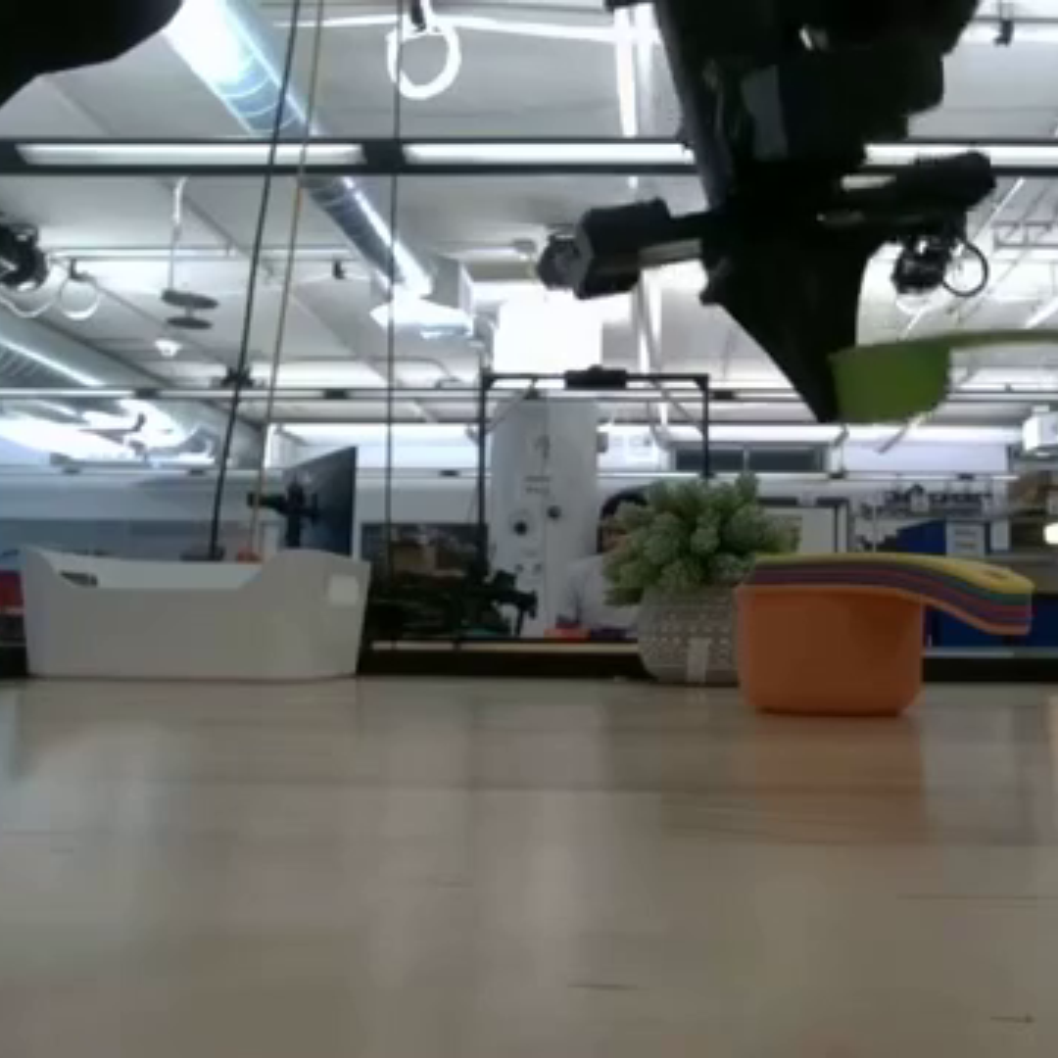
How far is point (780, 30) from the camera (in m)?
0.38
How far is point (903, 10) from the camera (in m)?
0.41
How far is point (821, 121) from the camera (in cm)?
32.8
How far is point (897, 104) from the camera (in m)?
0.34
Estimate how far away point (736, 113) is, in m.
0.36
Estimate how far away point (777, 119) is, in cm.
33.6
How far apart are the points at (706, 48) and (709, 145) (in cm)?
3.7
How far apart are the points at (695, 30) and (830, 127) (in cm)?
9.6
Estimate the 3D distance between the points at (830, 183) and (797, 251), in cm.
4.2
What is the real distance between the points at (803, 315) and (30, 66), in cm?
34.5
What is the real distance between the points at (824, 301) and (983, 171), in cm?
8.3
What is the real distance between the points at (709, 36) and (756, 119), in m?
0.06
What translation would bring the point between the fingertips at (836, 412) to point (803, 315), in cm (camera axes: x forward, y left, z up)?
-1.2, 1.5, 3.8
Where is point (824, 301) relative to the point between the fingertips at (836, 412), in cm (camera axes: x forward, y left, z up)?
-0.1, 0.5, 4.7
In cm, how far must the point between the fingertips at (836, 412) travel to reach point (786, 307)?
4.9
